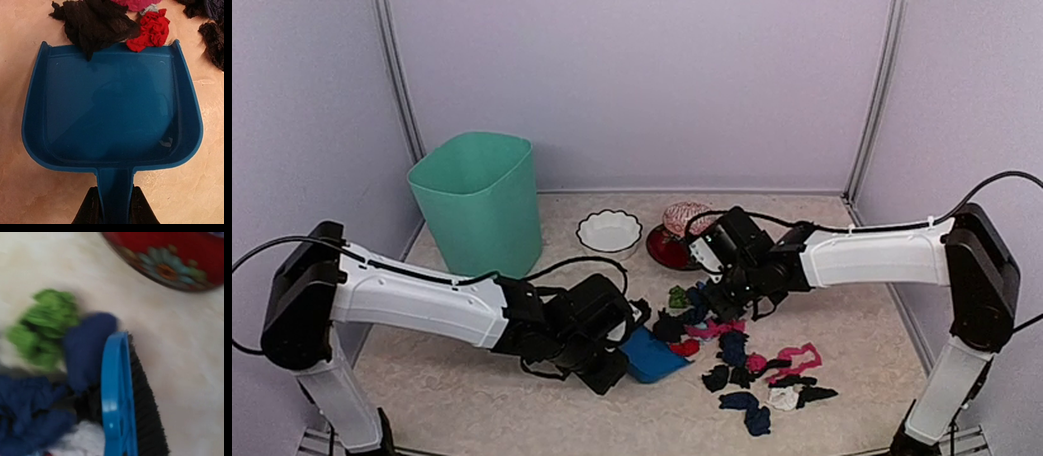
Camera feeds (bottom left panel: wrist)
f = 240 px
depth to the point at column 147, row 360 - 182 millimeters
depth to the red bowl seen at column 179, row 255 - 194 millimeters
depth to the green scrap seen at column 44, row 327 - 145 millimeters
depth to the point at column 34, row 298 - 148 millimeters
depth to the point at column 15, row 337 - 141 millimeters
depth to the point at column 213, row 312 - 205 millimeters
